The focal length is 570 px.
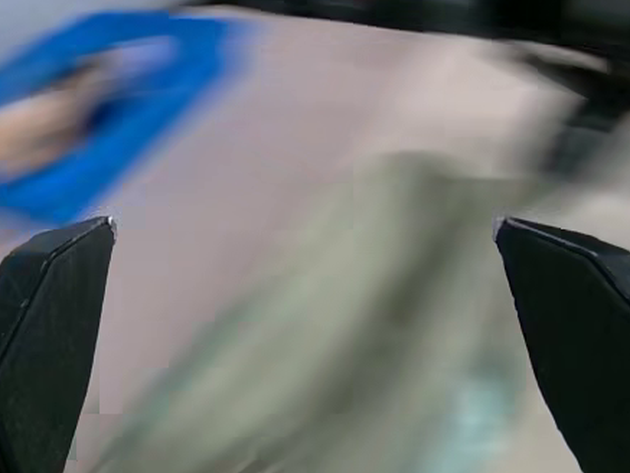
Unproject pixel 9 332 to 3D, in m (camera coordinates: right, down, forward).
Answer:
(-0.035, 0.011, 0.062)

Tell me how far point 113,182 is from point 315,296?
234mm

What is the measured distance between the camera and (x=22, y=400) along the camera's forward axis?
0.06 meters

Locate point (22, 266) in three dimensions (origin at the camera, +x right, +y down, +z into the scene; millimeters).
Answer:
(-39, 4, 73)

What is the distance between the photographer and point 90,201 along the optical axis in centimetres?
47.9

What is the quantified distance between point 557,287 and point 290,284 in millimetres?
312

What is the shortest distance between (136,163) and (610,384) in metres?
0.50

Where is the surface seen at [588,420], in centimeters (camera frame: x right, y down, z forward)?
(3.7, 2.5, 8.2)

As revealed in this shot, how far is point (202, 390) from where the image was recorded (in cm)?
32.9

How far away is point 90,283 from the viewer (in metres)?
0.09

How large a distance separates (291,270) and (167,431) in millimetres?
143

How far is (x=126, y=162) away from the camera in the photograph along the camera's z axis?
1.683 feet

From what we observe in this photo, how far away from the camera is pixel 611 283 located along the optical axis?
7.8 cm

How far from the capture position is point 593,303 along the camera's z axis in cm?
8.0

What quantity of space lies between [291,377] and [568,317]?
0.26 meters

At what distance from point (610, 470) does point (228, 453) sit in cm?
25.1

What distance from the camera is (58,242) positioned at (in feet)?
0.27

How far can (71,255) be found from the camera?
80mm
